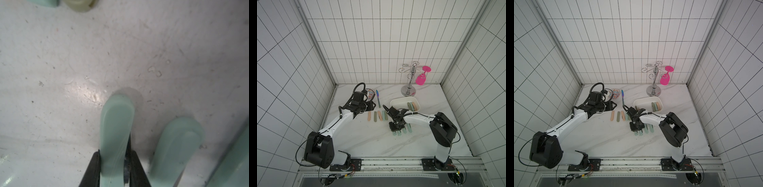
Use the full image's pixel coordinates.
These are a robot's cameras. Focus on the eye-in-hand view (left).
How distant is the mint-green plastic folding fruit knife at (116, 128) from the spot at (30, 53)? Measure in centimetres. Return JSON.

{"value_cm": 7.7}

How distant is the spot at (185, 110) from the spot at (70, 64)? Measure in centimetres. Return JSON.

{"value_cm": 8.1}

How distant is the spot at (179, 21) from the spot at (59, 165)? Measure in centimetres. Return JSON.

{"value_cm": 15.3}

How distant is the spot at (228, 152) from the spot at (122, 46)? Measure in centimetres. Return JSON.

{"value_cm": 9.8}

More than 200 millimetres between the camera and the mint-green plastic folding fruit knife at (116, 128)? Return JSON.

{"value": false}

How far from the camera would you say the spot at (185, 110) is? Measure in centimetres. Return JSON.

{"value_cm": 7.8}

